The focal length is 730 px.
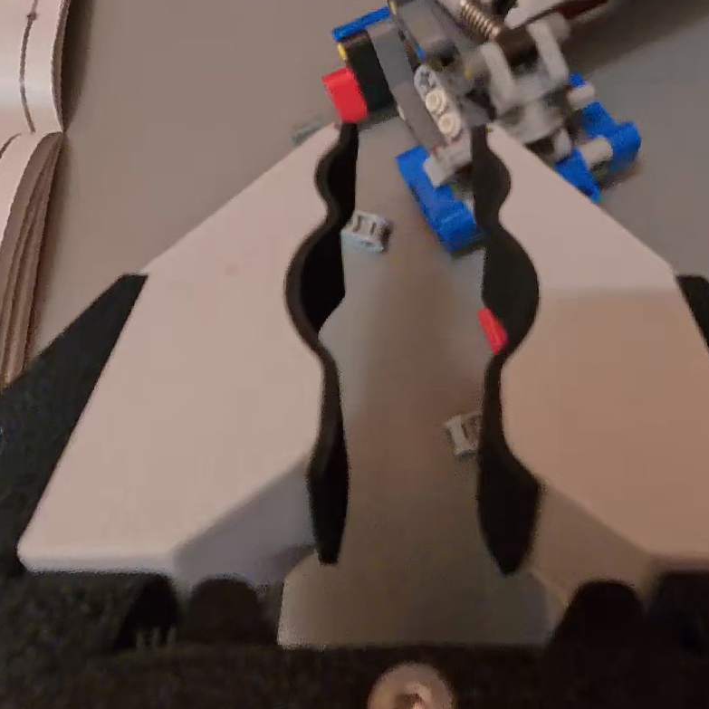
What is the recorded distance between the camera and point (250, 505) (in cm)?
7.2

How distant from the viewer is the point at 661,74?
20.3 centimetres

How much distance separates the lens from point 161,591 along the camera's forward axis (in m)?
0.069

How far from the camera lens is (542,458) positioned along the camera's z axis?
2.92 inches

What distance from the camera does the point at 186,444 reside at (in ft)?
0.257

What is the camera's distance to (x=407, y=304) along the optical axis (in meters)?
0.191

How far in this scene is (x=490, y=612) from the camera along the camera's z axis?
172mm

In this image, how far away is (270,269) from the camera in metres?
0.098
